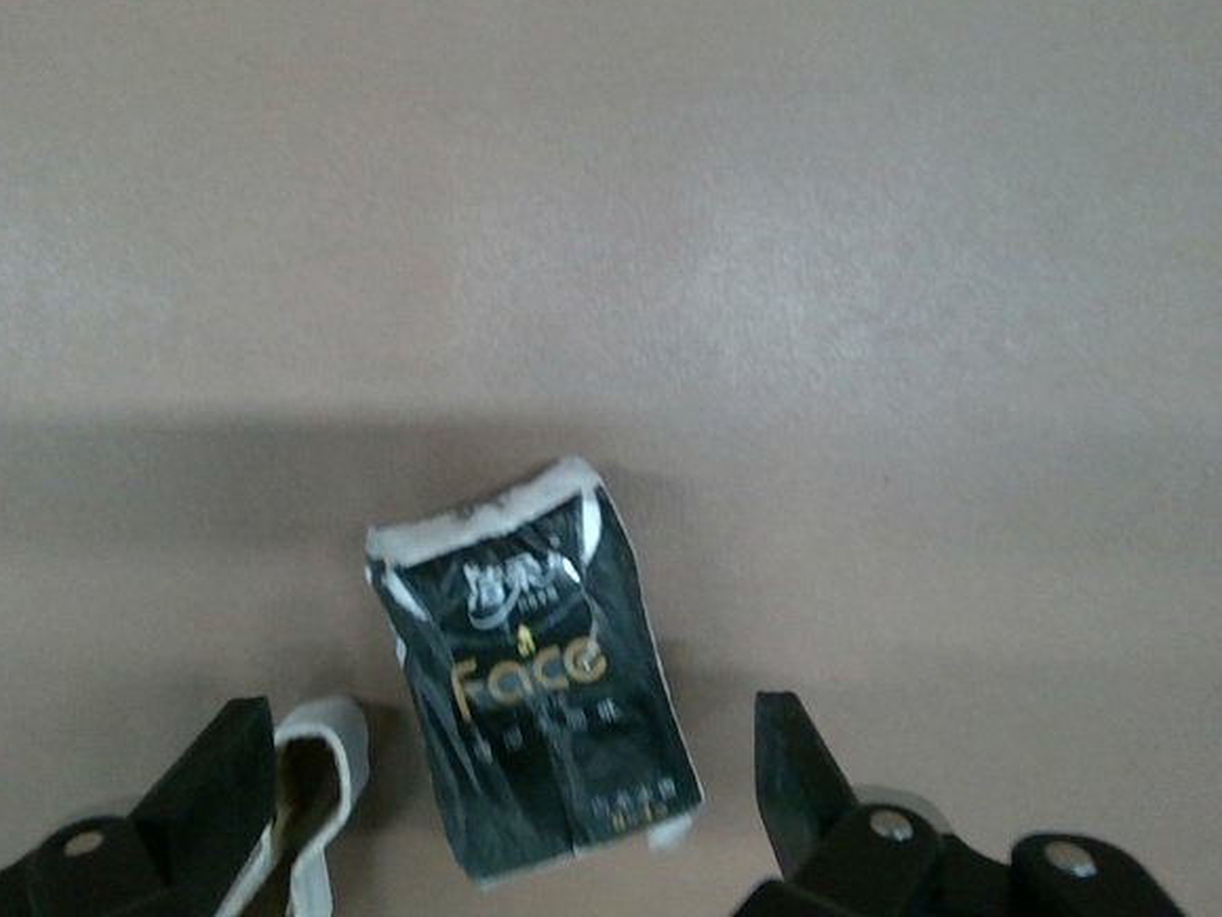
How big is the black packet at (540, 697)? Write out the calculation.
True span ~ 6.8 cm
Opposite edges: (482, 504), (587, 851)
Span in the image = sqrt((587 - 482)**2 + (851 - 504)**2) = 363 px
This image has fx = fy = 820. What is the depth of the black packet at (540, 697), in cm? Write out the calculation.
Distance from the camera = focal length * true span / span in the image = 820 * 6.8 / 363 = 15.4 cm
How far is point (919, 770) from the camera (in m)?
0.186
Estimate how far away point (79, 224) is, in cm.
18.5
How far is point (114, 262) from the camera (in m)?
0.185
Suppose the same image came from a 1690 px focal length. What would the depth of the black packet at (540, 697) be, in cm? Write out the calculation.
Distance from the camera = focal length * true span / span in the image = 1690 * 6.8 / 363 = 31.7 cm
